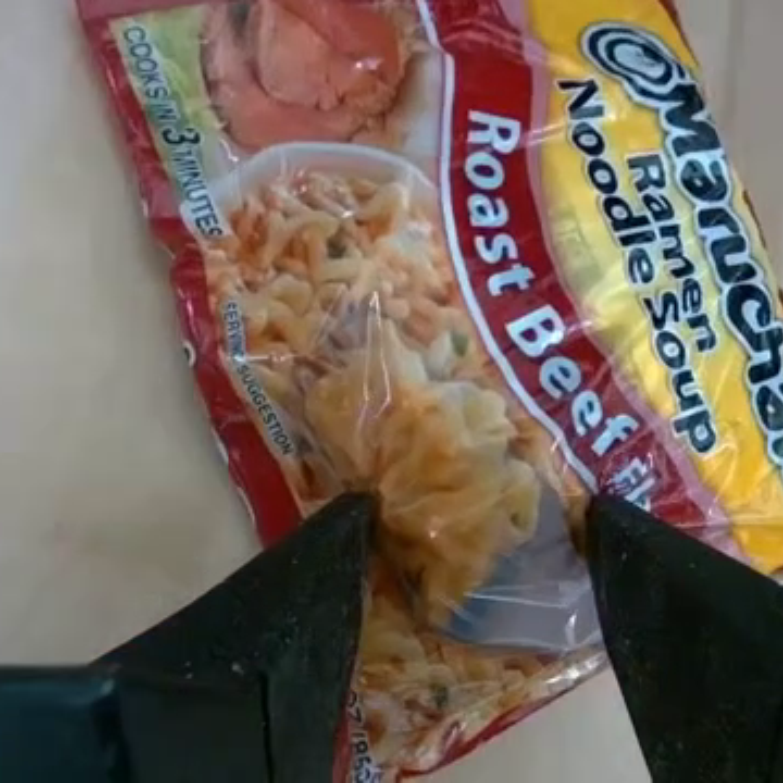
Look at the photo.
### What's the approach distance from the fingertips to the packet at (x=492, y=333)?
0.3 in

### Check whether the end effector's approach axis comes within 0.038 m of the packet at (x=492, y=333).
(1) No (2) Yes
2

